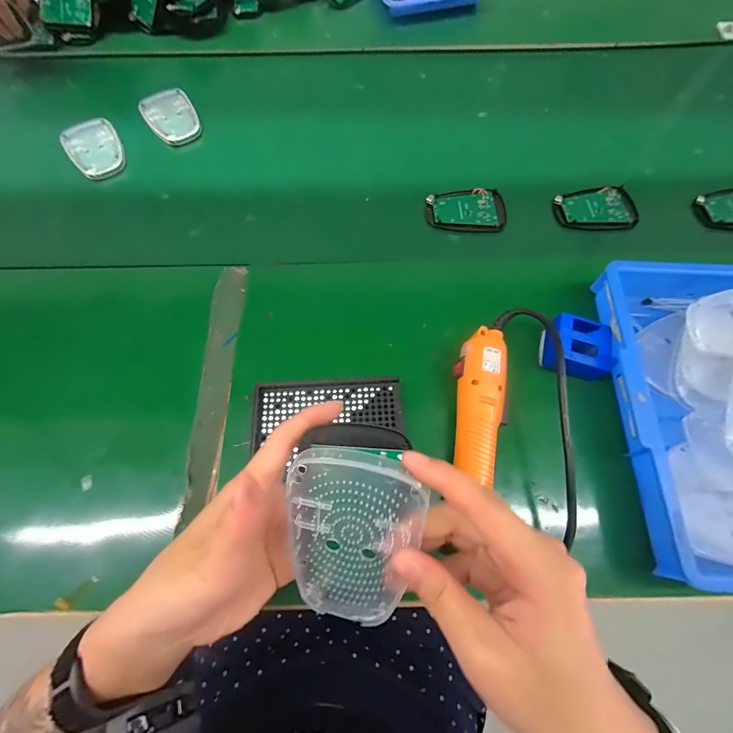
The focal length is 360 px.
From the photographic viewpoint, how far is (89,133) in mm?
508

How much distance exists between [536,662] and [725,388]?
0.338m

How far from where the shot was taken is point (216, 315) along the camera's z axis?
1.307 feet

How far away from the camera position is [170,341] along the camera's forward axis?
2.489 ft

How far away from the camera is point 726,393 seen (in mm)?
326

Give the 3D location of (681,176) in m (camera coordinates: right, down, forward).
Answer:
(0.409, -0.247, 0.471)

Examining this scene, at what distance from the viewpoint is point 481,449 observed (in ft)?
1.017

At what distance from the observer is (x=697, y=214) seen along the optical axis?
0.456 metres

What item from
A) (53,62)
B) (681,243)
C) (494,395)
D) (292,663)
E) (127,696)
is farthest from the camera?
(53,62)

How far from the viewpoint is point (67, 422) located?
66.3cm

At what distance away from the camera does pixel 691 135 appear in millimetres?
491

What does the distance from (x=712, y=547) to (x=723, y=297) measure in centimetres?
22.8

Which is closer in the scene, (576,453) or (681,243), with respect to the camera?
(576,453)

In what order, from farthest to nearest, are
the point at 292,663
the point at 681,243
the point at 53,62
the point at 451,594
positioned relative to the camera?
the point at 53,62, the point at 681,243, the point at 292,663, the point at 451,594

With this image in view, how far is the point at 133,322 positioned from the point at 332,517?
68.5 centimetres

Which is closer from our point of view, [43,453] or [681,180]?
[681,180]

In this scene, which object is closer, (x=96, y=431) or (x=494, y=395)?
(x=494, y=395)

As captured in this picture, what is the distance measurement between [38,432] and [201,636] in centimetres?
66.2

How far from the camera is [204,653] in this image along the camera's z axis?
394mm

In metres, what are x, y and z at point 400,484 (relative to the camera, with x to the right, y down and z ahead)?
(0.015, 0.053, 0.164)

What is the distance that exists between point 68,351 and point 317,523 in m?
0.665

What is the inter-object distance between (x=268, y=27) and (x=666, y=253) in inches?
28.46

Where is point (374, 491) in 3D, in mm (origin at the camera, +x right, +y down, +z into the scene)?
(4, 58, 167)
